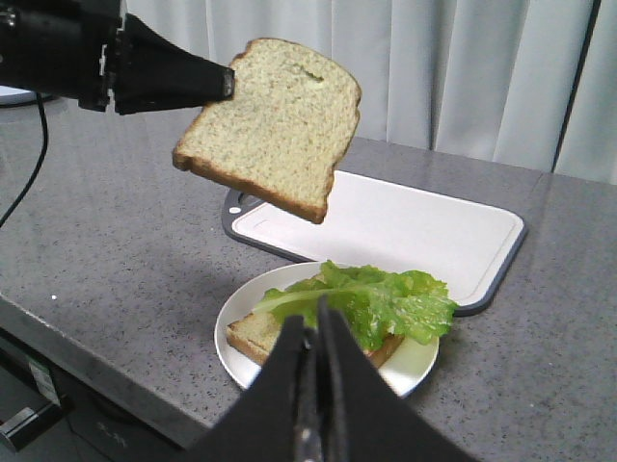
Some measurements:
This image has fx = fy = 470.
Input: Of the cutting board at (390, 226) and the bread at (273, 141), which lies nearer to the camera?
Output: The bread is nearer.
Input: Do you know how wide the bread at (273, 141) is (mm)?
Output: That'd be about 95 mm.
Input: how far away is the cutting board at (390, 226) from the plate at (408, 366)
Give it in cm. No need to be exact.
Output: Approximately 23 cm.
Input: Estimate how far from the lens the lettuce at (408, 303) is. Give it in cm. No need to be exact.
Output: Estimated at 38 cm.
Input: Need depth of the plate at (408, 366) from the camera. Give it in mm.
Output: About 373 mm.
